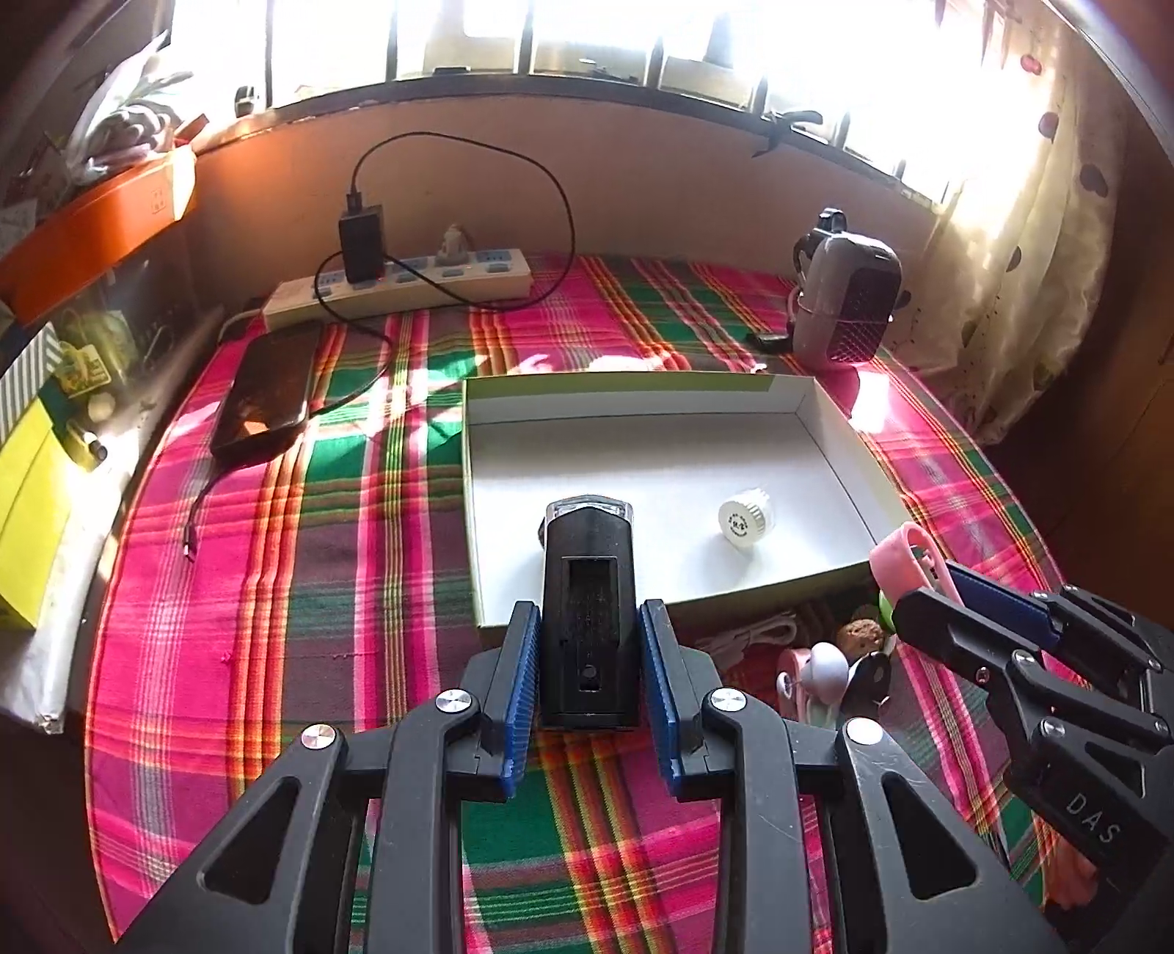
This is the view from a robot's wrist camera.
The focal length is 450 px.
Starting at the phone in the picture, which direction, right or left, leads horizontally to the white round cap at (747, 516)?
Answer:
right
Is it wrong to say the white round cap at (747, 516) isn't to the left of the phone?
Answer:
no
